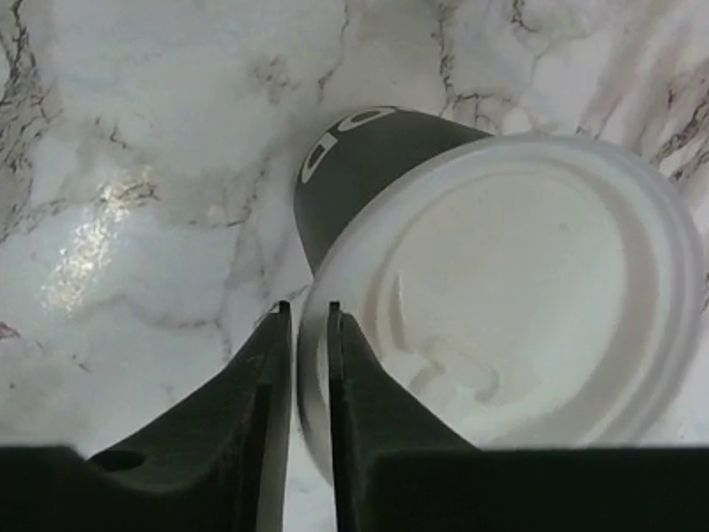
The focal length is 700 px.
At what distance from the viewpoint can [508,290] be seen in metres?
0.157

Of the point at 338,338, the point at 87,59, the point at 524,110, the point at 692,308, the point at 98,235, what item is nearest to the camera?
the point at 338,338

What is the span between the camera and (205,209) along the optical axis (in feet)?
0.814

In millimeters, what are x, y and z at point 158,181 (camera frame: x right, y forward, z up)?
(-68, 239, 30)

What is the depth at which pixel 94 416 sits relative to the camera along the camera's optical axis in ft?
0.881

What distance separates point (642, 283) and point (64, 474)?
0.150m

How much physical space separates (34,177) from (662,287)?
7.53 inches

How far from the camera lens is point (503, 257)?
0.154 m

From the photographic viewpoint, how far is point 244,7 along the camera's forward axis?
22.4 centimetres

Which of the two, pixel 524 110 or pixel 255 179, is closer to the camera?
pixel 255 179

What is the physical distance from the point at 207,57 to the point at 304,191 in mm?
55

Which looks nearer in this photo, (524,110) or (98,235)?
(98,235)

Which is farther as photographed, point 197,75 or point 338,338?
point 197,75

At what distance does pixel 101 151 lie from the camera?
229 millimetres

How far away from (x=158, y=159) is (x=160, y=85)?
2.5 cm

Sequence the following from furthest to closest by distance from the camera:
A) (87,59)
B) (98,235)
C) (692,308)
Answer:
(98,235) → (87,59) → (692,308)

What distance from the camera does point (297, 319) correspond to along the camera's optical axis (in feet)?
0.911

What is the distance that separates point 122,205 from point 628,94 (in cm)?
20.3

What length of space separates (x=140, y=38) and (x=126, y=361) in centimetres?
12.0

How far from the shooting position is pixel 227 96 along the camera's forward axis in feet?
0.767

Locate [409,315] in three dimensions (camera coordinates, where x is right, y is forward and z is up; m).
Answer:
(0.012, 0.153, -0.011)

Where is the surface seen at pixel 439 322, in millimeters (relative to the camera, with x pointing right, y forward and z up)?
(19, 155, -12)

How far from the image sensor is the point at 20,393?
0.255m
